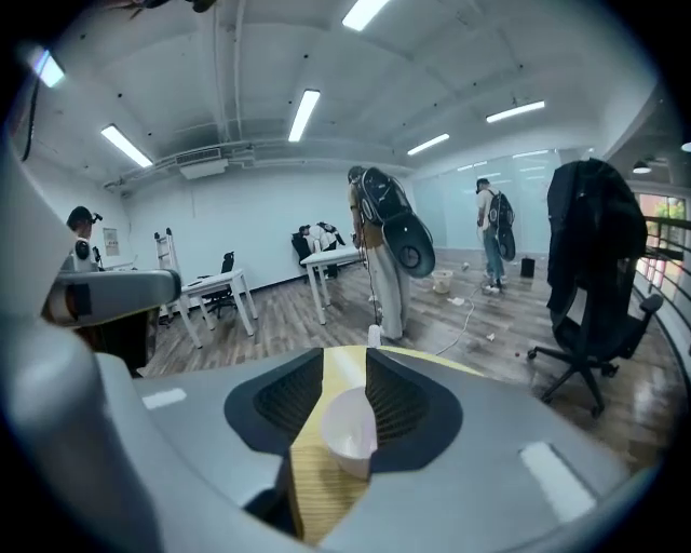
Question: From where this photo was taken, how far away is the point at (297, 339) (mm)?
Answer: roughly 1536 millimeters

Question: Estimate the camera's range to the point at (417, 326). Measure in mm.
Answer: roughly 1416 millimeters

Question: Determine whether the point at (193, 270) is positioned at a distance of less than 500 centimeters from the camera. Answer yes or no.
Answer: yes

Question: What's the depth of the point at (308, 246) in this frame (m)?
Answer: roughly 3.717 meters

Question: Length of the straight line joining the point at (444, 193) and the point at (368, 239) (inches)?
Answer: roughly 169.8 inches

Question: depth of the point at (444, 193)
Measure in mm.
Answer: roughly 3948 millimeters

